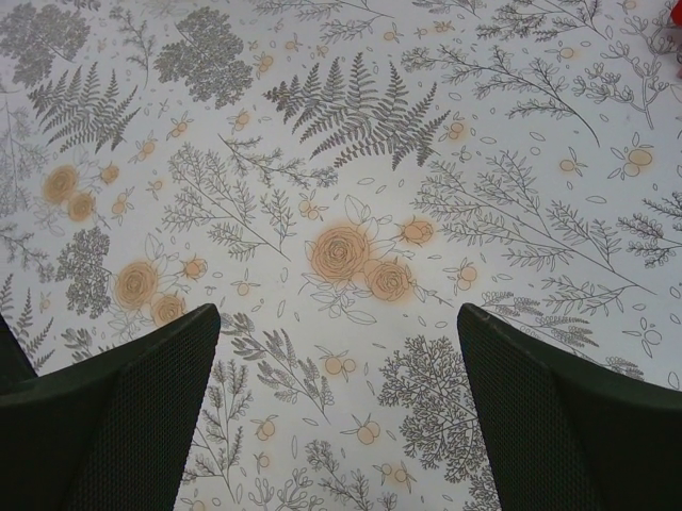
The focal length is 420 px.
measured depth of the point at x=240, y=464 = 273 mm
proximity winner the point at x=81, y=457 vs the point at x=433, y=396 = the point at x=81, y=457
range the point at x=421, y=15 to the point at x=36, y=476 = 378 mm
